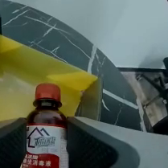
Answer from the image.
A string stretched from pixel (123, 38) to pixel (139, 31) would measure 6.2 in.
For pixel (139, 31) versus pixel (9, 105), the deeper object is pixel (139, 31).
From the lens, pixel (144, 52) is about 50.1 in away.
Pixel (141, 58) appears at a camera distance of 53.6 in.
The range from the camera to pixel (138, 41) is 42.3 in.
In this image, the depth of pixel (123, 38) is roughly 38.1 in.
